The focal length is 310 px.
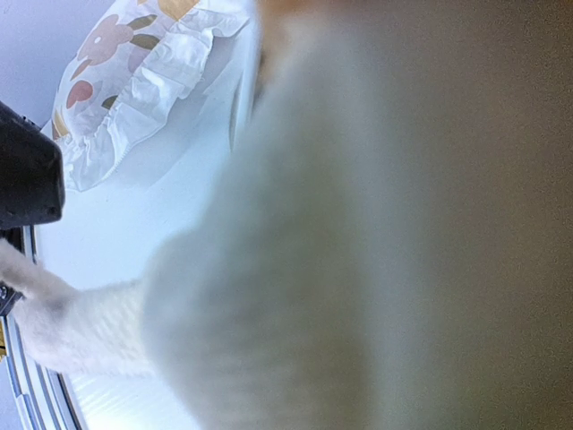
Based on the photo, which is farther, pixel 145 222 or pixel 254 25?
pixel 254 25

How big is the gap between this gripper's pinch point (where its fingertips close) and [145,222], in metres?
0.173

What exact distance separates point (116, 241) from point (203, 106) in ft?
0.440

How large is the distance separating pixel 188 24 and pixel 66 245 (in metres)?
0.239

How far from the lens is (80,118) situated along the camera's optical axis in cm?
20.1

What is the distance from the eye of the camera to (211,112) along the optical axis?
239 mm

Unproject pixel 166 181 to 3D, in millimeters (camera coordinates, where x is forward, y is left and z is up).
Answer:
(229, 90, 27)

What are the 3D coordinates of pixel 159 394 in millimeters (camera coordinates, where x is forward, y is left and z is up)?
(173, 81, -121)

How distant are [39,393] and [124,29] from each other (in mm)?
345

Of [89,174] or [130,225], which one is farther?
[130,225]

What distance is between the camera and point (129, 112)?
20.9 centimetres

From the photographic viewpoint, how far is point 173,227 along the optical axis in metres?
0.212

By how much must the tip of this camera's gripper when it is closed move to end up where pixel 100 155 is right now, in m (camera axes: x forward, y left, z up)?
(0.105, 0.132, 0.096)

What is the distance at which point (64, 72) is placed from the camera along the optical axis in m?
0.227

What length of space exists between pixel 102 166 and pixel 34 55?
314mm

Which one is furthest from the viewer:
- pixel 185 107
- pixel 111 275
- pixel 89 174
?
pixel 185 107

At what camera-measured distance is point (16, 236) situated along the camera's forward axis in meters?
0.274

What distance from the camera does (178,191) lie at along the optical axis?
22.2cm

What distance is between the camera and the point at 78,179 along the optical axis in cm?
18.8

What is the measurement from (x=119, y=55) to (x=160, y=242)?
161 mm

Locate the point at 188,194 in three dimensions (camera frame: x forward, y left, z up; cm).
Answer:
(21.7, 6.7, 1.5)

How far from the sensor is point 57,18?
286mm

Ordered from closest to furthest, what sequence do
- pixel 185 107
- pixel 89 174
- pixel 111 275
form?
pixel 89 174, pixel 111 275, pixel 185 107

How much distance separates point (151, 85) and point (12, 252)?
0.531ft
